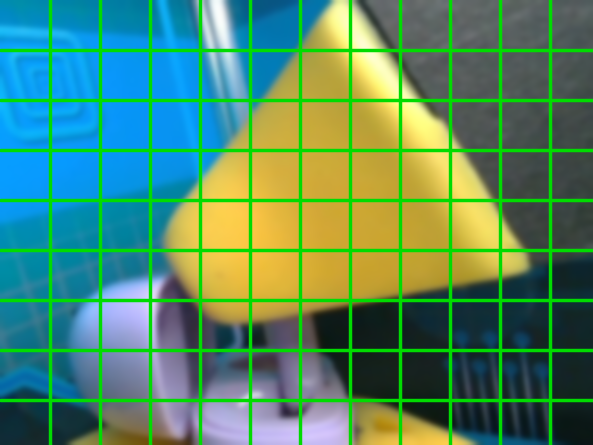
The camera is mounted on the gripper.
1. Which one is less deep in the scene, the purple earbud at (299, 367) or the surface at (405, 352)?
The purple earbud at (299, 367)
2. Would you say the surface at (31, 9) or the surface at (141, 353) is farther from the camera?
The surface at (31, 9)
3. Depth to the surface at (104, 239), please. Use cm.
58.2 cm
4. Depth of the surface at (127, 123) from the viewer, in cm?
62.5 cm
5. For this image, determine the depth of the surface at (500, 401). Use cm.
67.3 cm
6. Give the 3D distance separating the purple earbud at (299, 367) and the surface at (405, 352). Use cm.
70.2 cm
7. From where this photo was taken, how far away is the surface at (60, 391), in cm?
51.6 cm
